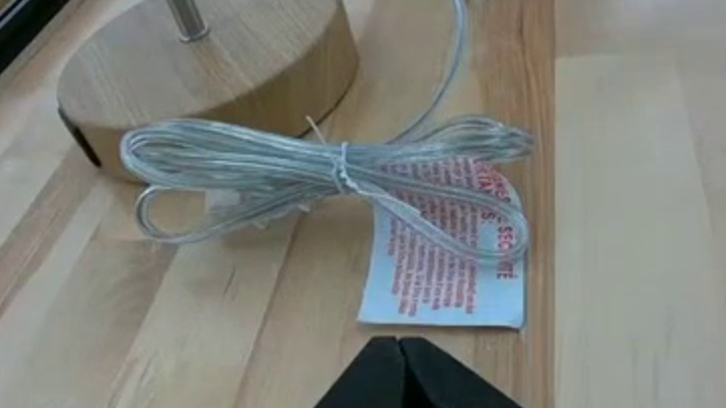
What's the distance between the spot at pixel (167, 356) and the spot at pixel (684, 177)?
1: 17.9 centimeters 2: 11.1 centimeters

1

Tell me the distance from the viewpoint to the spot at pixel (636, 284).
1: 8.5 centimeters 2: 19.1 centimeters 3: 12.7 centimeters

2

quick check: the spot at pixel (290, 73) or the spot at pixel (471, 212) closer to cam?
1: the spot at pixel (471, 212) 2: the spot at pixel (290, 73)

1

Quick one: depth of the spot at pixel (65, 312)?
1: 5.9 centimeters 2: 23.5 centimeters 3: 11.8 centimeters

2

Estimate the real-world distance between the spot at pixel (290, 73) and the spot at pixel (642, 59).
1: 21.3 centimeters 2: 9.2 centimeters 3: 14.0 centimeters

3

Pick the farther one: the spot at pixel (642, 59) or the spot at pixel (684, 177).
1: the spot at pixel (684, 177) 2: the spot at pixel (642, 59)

2

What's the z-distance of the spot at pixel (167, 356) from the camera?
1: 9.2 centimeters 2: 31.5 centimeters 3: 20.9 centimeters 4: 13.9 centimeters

3

